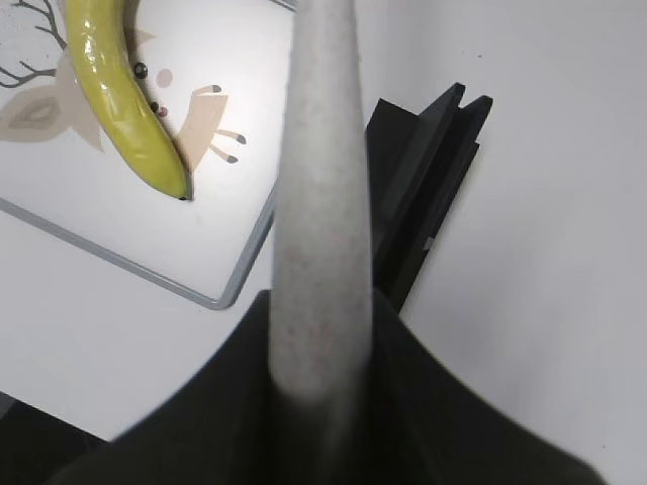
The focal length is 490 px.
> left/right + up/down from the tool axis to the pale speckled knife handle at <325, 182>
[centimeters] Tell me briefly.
0.0 cm right and 4.7 cm up, then it's aligned.
